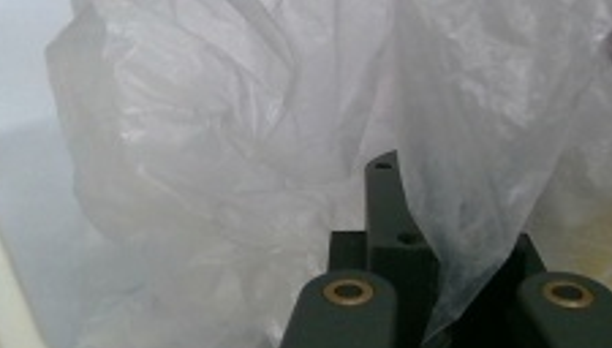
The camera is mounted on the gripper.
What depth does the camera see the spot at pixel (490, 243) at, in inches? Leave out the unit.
3.1
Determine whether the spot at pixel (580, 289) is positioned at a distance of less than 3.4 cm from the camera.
nope
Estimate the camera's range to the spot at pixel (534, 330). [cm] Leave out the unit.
6.6
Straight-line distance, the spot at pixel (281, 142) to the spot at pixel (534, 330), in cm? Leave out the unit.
7.8
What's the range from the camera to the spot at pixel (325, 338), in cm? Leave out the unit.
6.6
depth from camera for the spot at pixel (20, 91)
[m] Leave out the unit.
0.228
